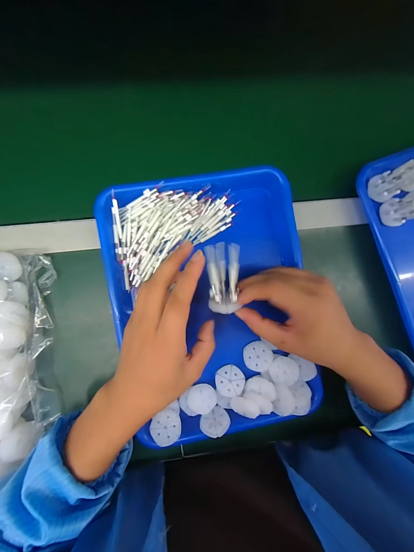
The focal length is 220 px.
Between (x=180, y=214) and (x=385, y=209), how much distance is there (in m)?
0.292

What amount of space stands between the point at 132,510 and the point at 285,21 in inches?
39.67

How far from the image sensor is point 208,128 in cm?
72.0

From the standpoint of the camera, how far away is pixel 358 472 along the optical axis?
0.237 meters

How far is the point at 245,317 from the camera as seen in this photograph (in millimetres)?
246

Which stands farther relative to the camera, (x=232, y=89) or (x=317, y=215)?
(x=232, y=89)

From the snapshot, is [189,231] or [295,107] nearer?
[189,231]

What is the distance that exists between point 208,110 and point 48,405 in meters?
0.827

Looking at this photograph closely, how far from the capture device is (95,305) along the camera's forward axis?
1.159ft

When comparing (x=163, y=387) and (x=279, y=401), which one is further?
(x=279, y=401)

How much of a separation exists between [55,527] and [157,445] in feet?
0.349

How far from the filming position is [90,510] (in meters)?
0.218

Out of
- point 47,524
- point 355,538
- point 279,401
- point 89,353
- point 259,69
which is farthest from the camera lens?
point 259,69

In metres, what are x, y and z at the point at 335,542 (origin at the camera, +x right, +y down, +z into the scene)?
(0.103, 0.213, 0.178)

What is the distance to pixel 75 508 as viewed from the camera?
0.701 feet

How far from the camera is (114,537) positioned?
211 mm

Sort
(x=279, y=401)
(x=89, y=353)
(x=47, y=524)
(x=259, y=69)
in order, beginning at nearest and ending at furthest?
(x=47, y=524)
(x=279, y=401)
(x=89, y=353)
(x=259, y=69)

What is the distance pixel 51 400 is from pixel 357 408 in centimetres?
39.4

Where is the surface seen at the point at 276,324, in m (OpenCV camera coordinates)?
(0.074, 0.052, 0.237)

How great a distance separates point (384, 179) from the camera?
1.005 feet

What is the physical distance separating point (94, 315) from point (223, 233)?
23.9 cm

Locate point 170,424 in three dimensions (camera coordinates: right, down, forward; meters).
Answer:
(-0.046, 0.188, 0.281)

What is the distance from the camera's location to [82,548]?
212 millimetres
